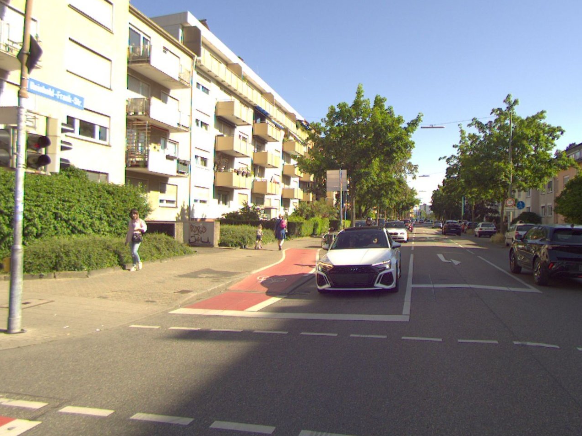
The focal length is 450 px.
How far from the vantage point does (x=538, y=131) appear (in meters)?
30.7

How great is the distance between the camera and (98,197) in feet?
51.6

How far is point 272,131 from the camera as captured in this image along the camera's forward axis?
149 feet

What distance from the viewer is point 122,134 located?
24140mm

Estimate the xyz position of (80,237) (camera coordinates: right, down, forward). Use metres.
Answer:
(-5.71, 0.50, 12.42)

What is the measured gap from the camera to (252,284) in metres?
11.3

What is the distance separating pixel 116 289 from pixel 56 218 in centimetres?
546

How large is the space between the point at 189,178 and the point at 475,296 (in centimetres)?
2594

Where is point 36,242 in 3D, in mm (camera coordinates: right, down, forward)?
(-6444, 586, 11631)

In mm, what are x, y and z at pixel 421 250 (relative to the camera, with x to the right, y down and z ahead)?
(5894, 1431, 20136)

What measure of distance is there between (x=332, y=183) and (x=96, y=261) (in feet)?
42.4

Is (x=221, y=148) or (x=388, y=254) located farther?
(x=221, y=148)

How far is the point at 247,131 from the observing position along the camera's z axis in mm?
42963

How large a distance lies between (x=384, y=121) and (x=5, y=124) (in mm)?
23538

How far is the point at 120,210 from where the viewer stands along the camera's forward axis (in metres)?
16.8

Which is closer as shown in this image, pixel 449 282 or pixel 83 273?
pixel 449 282

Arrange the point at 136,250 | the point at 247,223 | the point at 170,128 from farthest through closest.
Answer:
1. the point at 170,128
2. the point at 247,223
3. the point at 136,250

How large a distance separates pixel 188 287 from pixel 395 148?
73.6 feet

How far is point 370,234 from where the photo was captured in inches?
461

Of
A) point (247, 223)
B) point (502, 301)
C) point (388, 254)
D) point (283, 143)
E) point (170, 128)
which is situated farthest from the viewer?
point (283, 143)

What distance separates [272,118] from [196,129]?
42.0 feet

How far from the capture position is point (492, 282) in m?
10.8

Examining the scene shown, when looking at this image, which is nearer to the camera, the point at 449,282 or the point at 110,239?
the point at 449,282
